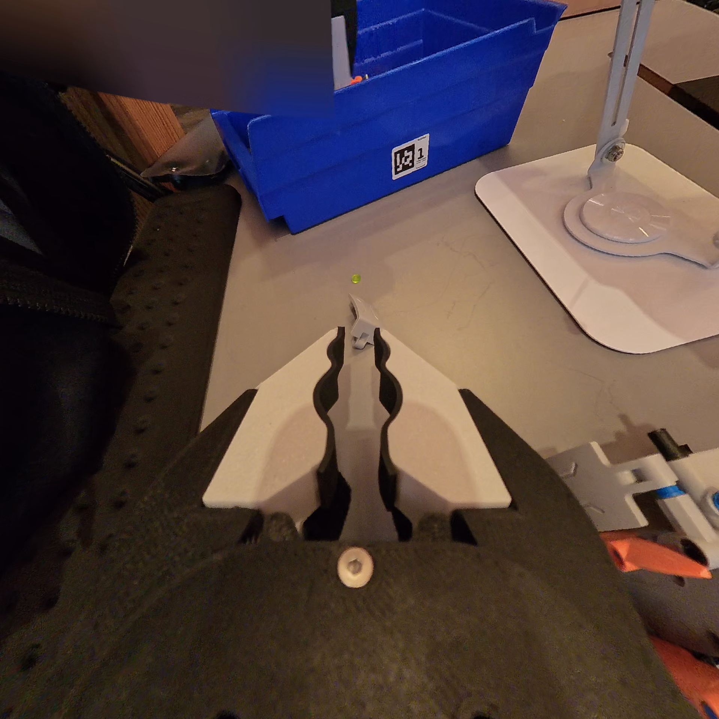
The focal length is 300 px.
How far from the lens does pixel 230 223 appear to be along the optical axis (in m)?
0.315

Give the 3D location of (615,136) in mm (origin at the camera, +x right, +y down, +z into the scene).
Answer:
(223, -194, 263)

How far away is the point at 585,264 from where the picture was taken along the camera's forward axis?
0.773 ft

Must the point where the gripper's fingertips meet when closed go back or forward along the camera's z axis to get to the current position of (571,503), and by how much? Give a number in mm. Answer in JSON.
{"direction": "back", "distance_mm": 89}

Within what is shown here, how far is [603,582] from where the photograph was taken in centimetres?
5.2

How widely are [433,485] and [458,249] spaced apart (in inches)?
9.71

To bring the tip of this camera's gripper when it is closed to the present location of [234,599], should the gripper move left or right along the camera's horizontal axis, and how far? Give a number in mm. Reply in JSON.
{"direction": "left", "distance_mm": 19}

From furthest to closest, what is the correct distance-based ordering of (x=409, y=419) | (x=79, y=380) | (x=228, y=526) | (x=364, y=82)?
(x=364, y=82) → (x=79, y=380) → (x=409, y=419) → (x=228, y=526)

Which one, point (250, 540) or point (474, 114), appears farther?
point (474, 114)

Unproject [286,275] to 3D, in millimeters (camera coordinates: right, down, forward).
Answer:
(-68, -78, 279)

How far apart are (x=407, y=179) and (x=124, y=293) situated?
28.8 cm

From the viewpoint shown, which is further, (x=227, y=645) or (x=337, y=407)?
(x=337, y=407)

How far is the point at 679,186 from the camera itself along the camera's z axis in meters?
0.263

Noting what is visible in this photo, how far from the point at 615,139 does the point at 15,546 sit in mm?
517

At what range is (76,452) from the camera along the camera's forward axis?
18.3cm

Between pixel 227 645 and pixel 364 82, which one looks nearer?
pixel 227 645

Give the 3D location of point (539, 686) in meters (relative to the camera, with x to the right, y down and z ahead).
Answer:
(0.023, 0.042, 0.038)

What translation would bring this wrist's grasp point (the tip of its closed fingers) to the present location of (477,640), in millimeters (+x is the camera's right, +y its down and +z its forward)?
(16, 54, -110)

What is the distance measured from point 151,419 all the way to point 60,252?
0.497ft

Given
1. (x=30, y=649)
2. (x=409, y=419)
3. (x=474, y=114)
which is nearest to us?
(x=409, y=419)

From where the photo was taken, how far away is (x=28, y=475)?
16.5 centimetres

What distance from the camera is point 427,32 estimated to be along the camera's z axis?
1.223ft

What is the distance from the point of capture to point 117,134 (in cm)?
49.3

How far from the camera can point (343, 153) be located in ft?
0.849

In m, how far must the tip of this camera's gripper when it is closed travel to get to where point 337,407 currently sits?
0.074

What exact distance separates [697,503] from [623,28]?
299mm
